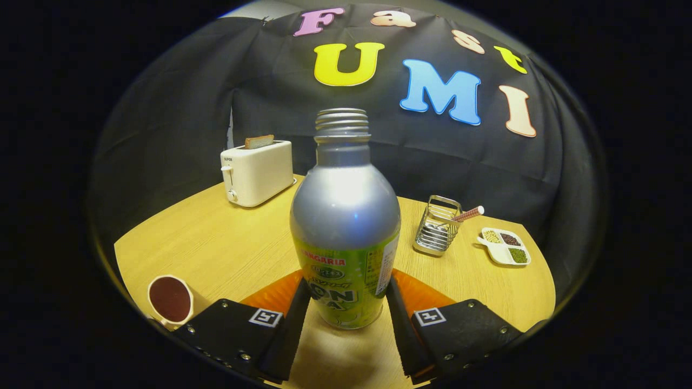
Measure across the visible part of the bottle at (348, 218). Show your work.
Physical size ≈ 5.6 cm
Edge pixels: (290, 218), (400, 218)
Size in the image = 400 - 290 = 110 px
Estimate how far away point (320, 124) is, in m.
0.080
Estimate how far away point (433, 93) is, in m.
0.482
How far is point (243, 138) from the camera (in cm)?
83.7
